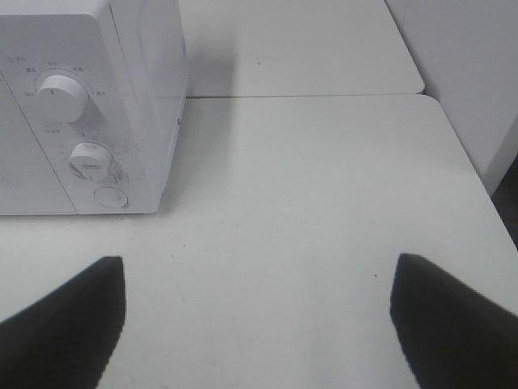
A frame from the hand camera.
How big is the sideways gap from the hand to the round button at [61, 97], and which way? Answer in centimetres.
In the left-right direction, the round button at [61, 97] is displaced from the claw by 15.5cm to the left.

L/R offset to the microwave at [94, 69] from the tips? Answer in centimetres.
The arm's lateral step to align the jaws with the microwave is 12.9cm to the left.

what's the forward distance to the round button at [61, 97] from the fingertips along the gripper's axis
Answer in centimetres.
The forward distance from the fingertips along the gripper's pointing direction to the round button at [61, 97] is 23.4cm.

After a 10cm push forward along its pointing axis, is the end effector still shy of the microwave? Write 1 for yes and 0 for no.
1

